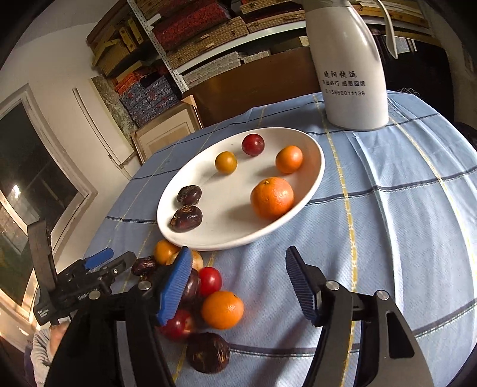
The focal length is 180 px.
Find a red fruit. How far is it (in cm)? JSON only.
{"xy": [252, 144], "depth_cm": 29.8}
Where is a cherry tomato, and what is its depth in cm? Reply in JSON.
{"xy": [181, 325], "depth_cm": 13.2}
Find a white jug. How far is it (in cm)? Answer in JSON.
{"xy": [348, 66], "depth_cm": 19.1}
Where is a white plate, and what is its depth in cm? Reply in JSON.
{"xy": [231, 223], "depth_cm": 22.8}
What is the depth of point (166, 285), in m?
0.075
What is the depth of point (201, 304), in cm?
16.1
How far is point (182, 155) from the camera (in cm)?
50.2
